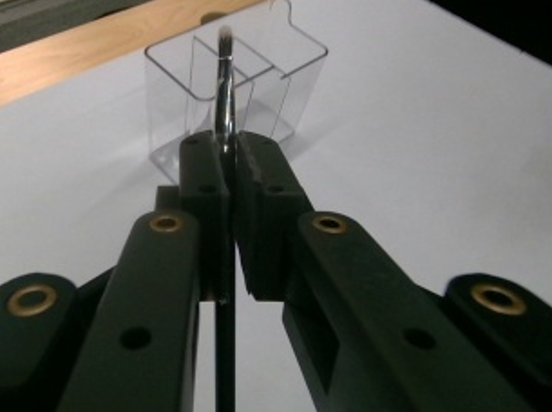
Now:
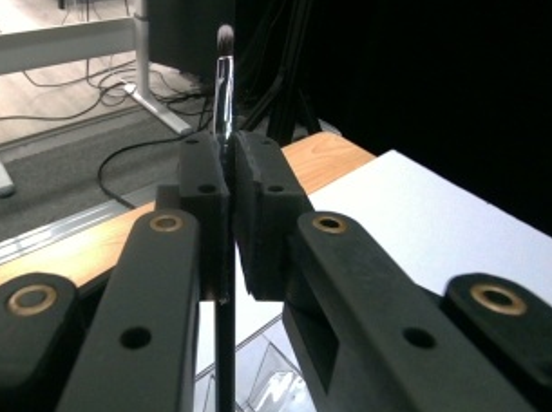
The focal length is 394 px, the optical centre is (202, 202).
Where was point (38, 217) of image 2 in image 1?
hidden
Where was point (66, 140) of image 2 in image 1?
[45, 5]
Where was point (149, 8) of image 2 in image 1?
out of view
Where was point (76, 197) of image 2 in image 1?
hidden
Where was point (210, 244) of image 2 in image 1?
on the gripper
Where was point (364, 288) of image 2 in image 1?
on the gripper
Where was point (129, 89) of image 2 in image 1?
out of view
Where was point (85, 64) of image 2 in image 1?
out of view
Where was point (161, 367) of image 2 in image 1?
on the gripper
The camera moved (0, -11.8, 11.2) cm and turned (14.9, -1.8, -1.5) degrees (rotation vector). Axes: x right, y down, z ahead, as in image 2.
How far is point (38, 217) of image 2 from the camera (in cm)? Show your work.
In image 1: hidden, so can't triangulate
Depth: about 126.7 cm
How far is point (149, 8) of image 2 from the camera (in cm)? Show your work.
In image 1: out of view, so can't triangulate
Depth: about 166.9 cm
